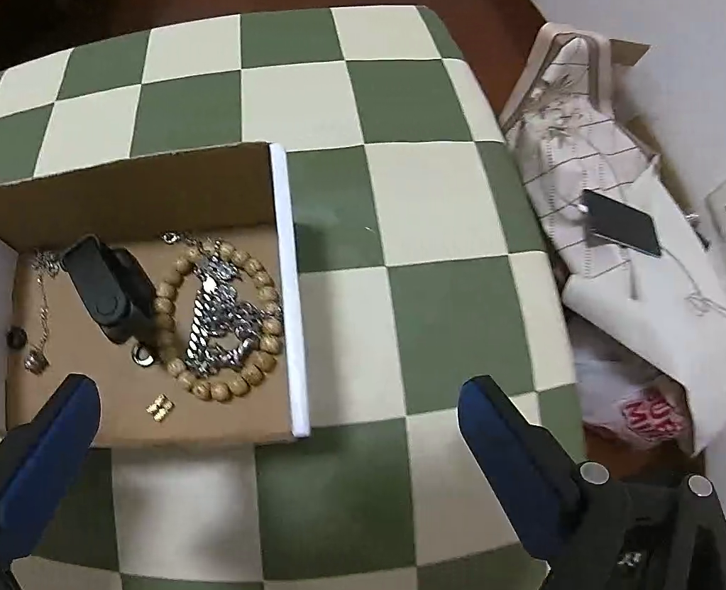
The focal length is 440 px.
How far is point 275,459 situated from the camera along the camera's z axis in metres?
0.202

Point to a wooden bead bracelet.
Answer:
(221, 319)

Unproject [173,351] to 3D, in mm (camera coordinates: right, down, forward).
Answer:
(-94, 30, 204)

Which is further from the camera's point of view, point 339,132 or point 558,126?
point 558,126

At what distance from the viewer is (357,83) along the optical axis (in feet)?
0.913

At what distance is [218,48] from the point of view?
279 millimetres

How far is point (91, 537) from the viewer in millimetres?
173

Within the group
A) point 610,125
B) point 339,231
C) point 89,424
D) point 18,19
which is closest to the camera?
point 89,424

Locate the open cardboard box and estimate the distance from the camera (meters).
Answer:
(285, 284), 0.155 meters

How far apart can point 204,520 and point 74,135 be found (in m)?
0.265

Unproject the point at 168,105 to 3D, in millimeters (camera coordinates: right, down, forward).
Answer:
(-130, -130, 258)

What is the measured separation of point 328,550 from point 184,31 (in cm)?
37.2

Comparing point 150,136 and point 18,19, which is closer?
point 150,136

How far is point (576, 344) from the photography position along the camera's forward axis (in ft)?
2.079

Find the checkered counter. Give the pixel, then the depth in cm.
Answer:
[409,213], 25.0 cm

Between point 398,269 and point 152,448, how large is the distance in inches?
6.32

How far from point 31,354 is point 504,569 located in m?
0.284

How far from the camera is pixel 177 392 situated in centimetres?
20.4

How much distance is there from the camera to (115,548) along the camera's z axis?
174 millimetres

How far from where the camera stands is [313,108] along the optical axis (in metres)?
0.267
